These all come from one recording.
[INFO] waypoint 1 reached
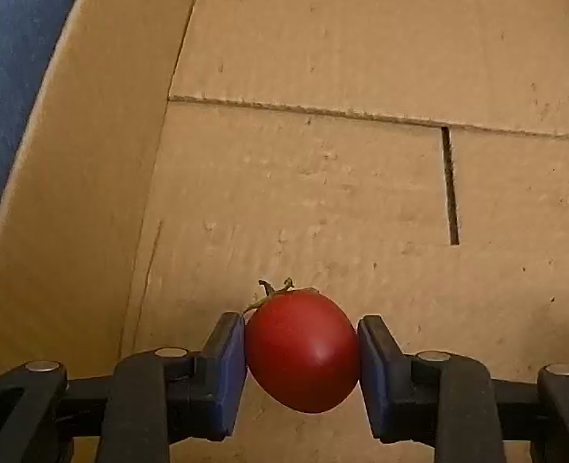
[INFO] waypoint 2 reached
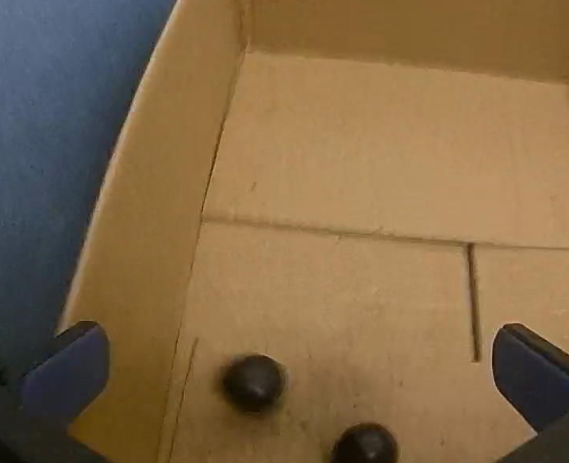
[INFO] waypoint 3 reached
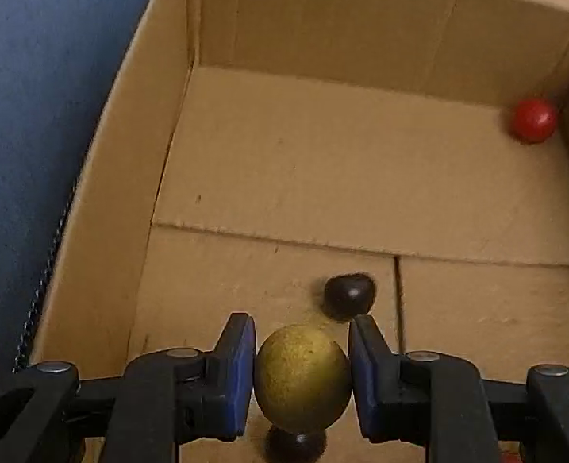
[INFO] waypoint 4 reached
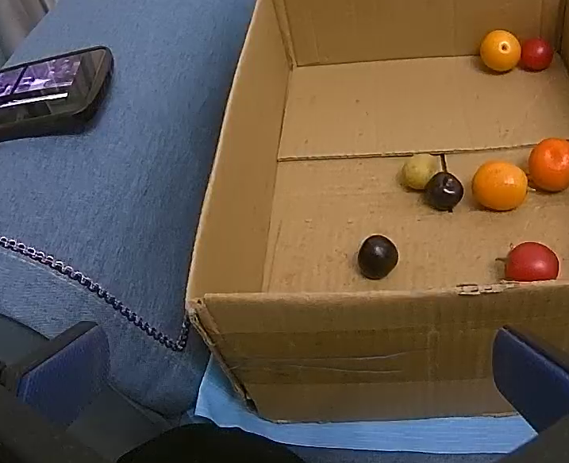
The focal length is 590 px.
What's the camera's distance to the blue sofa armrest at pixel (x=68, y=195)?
0.337 meters

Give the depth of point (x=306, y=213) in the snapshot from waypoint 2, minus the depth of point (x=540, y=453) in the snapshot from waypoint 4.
0.230 meters

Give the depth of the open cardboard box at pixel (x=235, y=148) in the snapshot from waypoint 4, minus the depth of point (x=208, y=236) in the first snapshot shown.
0.139 meters

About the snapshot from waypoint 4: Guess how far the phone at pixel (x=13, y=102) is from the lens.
0.368 meters

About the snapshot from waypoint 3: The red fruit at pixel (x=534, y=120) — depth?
0.368 meters

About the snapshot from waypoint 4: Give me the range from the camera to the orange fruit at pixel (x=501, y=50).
0.488 meters

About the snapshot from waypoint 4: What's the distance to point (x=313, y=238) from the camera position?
0.433 meters

